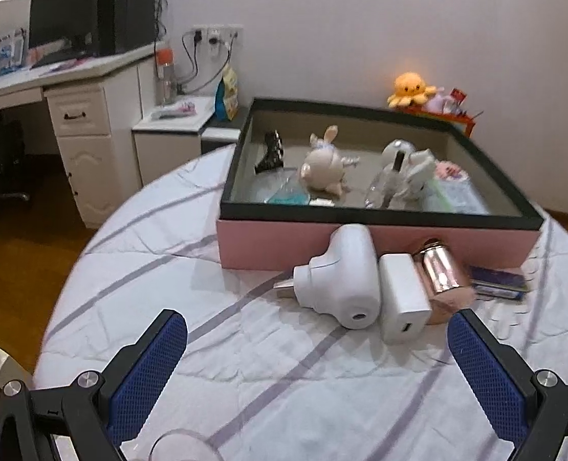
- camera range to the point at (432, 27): 107.4 cm
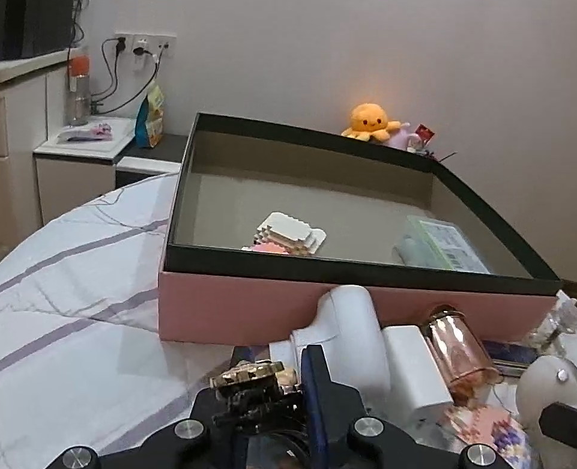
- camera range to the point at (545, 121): 142.4 cm
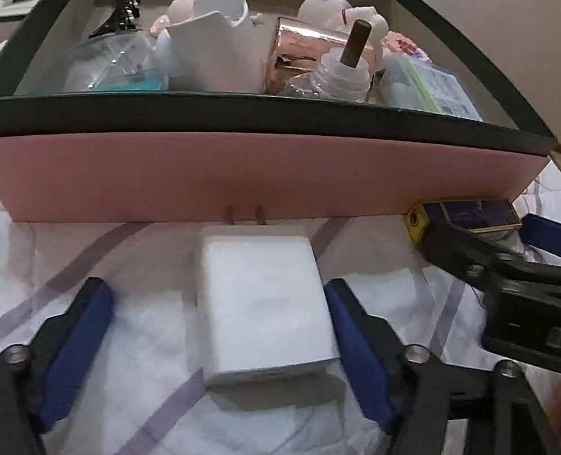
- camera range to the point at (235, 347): 9.4 cm
